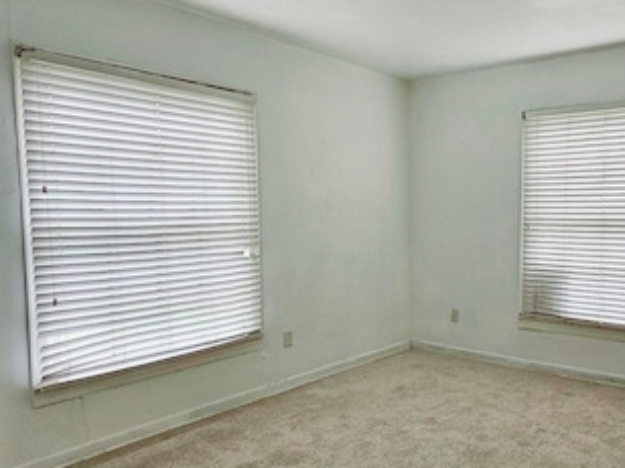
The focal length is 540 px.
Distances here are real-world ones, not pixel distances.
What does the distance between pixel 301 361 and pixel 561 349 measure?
207 cm

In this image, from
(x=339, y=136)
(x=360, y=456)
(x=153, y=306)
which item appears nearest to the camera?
(x=360, y=456)

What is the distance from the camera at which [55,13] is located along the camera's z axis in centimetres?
313

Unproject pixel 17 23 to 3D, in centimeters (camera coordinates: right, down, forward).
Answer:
(-135, -100, 302)

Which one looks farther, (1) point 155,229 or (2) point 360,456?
(1) point 155,229

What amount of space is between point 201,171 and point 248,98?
2.04ft

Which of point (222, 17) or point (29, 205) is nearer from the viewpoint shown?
point (29, 205)

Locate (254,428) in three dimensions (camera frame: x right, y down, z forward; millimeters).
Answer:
(-318, 1205, 3403)

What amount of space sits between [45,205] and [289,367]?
194 centimetres

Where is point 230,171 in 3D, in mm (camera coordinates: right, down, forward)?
(-491, -406, 3800)

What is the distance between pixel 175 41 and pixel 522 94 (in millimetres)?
2580

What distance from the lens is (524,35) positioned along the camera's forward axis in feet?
11.5

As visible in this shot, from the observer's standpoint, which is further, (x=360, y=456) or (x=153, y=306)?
(x=153, y=306)

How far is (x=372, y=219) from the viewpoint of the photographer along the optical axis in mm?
4759

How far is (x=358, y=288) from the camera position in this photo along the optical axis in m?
4.65

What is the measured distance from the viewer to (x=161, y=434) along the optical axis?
11.3 feet

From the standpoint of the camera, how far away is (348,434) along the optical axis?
3.18m

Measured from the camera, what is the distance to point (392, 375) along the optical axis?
427 centimetres

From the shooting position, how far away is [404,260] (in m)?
5.08

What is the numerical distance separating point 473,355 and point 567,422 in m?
1.55

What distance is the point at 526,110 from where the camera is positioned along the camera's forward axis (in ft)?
13.6

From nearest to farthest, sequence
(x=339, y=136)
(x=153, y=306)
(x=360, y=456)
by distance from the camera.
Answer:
(x=360, y=456) → (x=153, y=306) → (x=339, y=136)

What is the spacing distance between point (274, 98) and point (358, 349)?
217 centimetres
